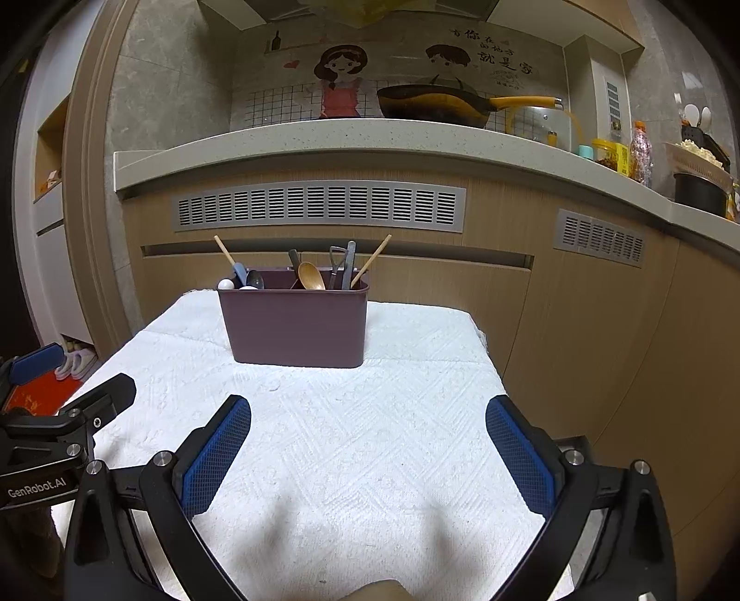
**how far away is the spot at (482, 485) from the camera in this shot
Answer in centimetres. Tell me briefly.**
About 20.2cm from the camera.

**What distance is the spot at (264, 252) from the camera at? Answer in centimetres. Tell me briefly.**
Its depth is about 52.3cm.

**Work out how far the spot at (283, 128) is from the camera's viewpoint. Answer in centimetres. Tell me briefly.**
The spot at (283, 128) sits about 39.0cm away.

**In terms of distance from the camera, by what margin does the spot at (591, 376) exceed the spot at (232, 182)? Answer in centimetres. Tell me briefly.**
Approximately 10.5cm.

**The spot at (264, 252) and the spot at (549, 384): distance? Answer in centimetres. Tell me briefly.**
Close to 71.5cm.

